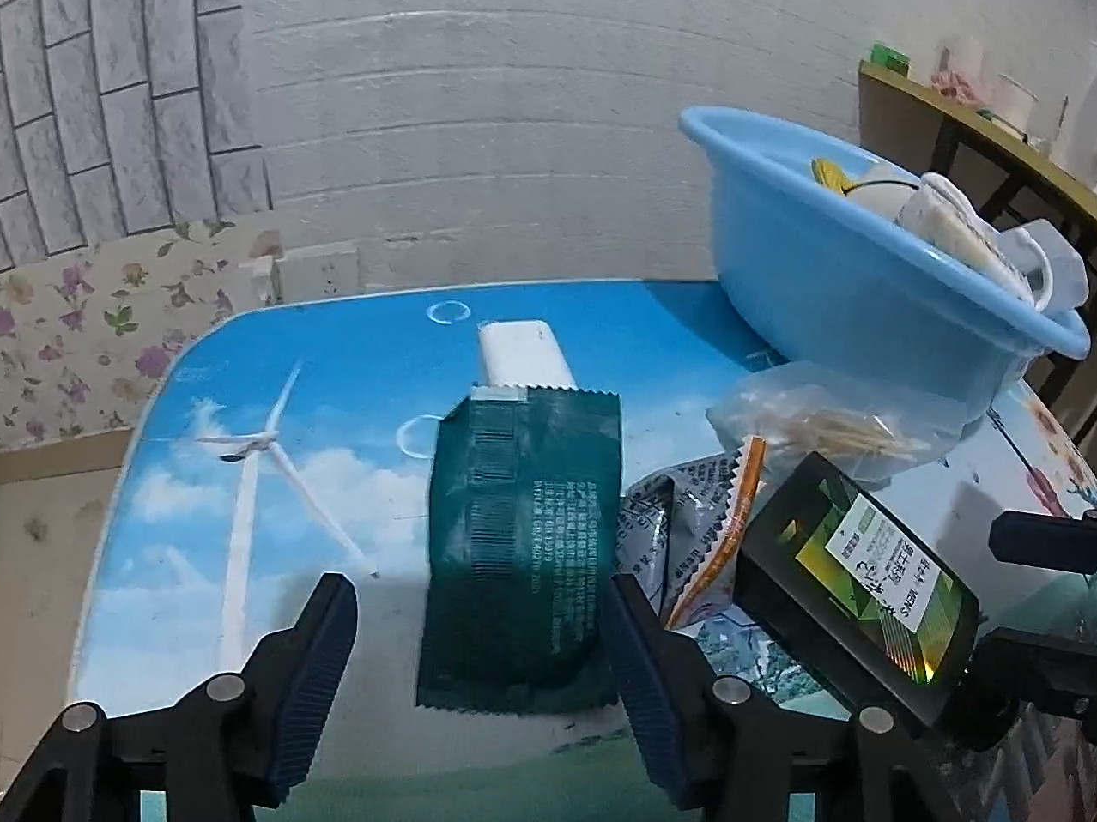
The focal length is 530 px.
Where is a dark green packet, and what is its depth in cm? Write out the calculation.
Location: (524, 545)
Endpoints: (514, 714), (525, 386)
Span in the image = sqrt((525 - 514)^2 + (714 - 386)^2) = 328 px
Physical span ≈ 8.6 cm
Distance = focal length * physical span / span in the image = 530 * 8.6 / 328 = 13.9 cm
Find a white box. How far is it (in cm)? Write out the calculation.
Location: (524, 356)
Endpoints: (481, 354), (563, 354)
Span in the image = 563 - 481 = 82 px
Physical span ≈ 2.5 cm
Distance = focal length * physical span / span in the image = 530 * 2.5 / 82 = 16.2 cm
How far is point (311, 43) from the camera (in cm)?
44.6
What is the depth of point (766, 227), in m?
0.178
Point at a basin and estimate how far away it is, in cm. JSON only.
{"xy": [858, 279], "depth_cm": 14.7}
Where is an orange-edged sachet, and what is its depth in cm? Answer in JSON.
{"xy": [712, 545], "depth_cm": 11.4}
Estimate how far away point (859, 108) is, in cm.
54.9
